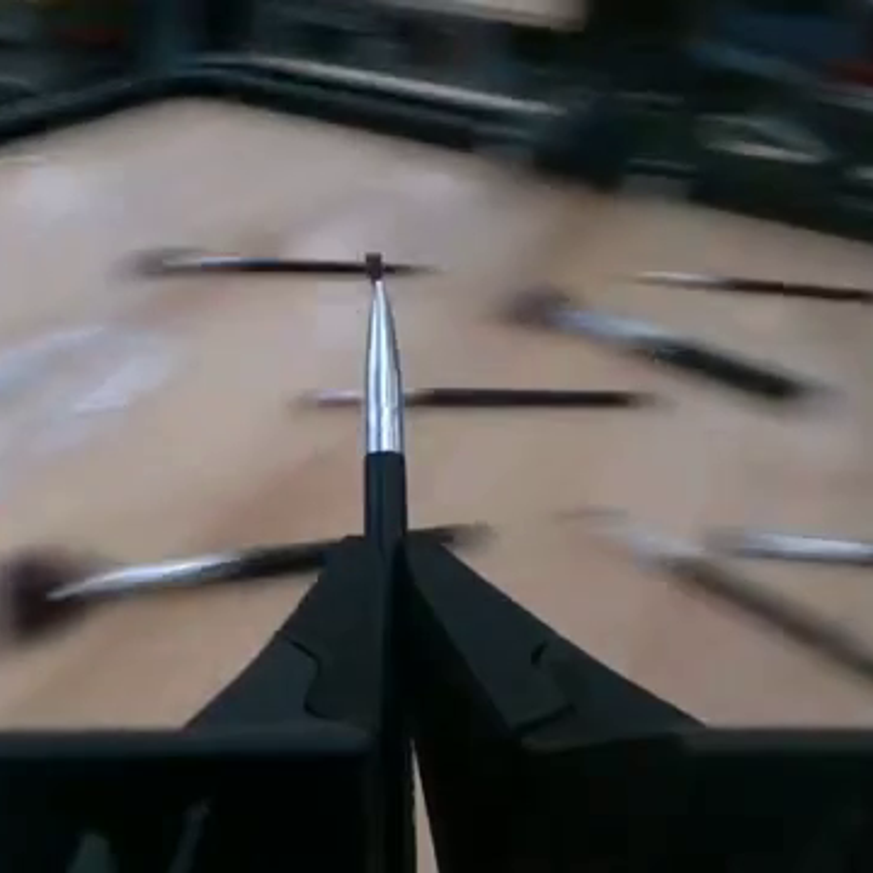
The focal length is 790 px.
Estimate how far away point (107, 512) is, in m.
0.26
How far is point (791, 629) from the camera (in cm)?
23.2
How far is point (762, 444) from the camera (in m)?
0.31
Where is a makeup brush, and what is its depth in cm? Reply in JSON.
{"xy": [541, 306], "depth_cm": 39.4}
